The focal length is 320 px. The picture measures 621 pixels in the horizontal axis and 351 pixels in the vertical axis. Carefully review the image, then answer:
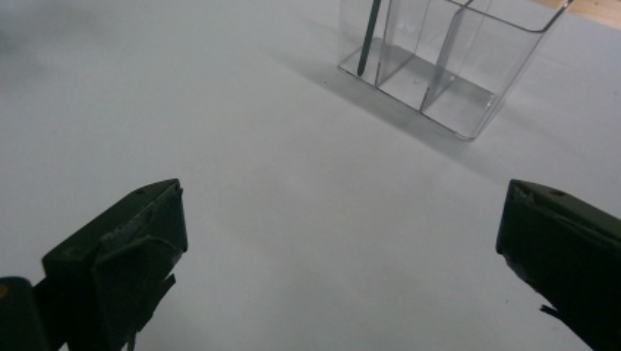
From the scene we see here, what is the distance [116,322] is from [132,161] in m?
0.193

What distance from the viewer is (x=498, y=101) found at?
196 millimetres

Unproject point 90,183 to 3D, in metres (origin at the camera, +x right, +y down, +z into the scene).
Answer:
(-0.152, 0.006, 0.219)

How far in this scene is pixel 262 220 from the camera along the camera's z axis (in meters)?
0.200

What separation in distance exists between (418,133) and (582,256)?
0.177 m

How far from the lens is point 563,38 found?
0.289 m

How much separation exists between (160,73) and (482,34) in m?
0.249

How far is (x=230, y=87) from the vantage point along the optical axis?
0.266 meters

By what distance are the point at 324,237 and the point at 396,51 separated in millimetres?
136

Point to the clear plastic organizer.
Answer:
[453, 66]

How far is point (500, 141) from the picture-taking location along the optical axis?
0.228m

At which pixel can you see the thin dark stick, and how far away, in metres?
(368, 37), 0.228 metres

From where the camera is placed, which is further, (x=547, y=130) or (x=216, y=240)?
(x=547, y=130)

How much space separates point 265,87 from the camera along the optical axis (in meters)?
0.264

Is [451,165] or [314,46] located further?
[314,46]

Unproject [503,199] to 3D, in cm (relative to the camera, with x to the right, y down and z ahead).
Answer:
(12.4, 1.6, 20.3)

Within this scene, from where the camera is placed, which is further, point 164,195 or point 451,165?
point 451,165

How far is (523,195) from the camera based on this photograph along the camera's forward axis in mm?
78

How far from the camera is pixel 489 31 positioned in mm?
167
